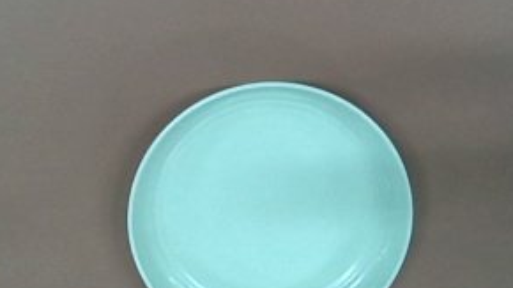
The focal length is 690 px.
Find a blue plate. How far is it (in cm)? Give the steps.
Position in the image: (269, 212)
Edge pixels: (128, 216), (411, 216)
Apparent span = 411 - 128 = 283 px
Actual span ~ 19.8 cm
Depth = focal length * actual span / apparent span = 690 * 19.8 / 283 = 48.3 cm
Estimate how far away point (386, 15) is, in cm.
47.1
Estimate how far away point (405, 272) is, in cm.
51.1
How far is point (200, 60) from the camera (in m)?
0.48
